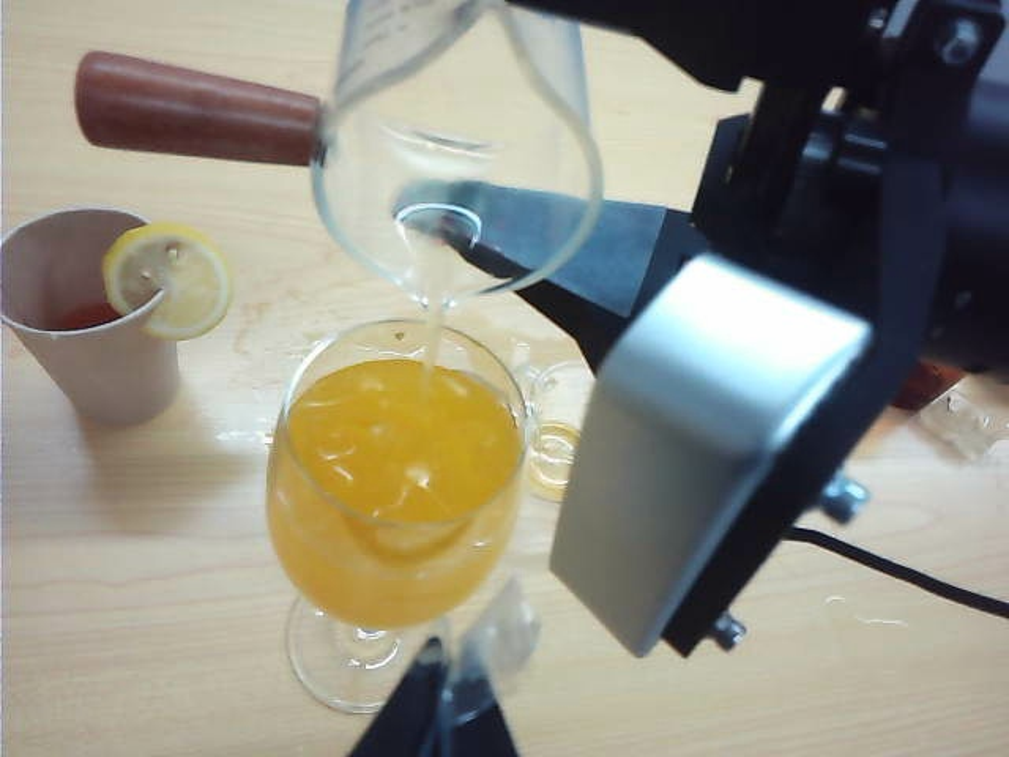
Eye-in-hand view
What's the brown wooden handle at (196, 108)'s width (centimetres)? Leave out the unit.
1.6
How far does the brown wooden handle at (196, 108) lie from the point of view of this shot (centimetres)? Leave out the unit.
14.2
